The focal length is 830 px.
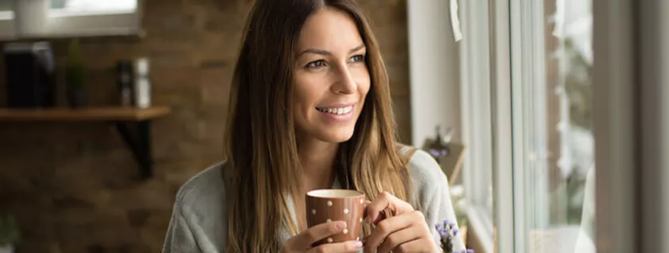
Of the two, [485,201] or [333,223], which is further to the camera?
[485,201]

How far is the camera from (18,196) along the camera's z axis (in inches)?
133

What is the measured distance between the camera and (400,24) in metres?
2.87

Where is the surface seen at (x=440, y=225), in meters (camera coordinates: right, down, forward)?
(0.14, 0.13, 1.07)

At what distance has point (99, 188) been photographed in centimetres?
329

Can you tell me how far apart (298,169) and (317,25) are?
0.23 metres

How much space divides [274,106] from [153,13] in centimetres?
207

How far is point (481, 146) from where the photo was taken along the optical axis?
2.10 meters

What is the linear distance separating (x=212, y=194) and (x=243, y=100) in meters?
0.15

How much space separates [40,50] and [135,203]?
2.23 ft

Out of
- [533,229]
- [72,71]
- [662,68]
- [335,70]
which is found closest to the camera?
[662,68]

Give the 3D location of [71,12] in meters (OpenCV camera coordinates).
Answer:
(-1.03, -0.45, 3.30)

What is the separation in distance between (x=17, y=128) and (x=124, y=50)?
23.1 inches

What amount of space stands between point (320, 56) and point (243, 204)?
0.27 meters

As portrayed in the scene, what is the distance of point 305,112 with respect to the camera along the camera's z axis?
1.17 metres

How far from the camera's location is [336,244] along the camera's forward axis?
958 mm

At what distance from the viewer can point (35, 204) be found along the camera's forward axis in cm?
337

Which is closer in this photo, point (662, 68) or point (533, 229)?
point (662, 68)

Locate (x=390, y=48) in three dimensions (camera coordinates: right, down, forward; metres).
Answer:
(0.19, -0.27, 2.87)

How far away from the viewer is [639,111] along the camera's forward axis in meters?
0.73

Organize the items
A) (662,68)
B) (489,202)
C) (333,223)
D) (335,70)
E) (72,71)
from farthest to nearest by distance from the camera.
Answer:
1. (72,71)
2. (489,202)
3. (335,70)
4. (333,223)
5. (662,68)

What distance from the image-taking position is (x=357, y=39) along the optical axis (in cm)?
116
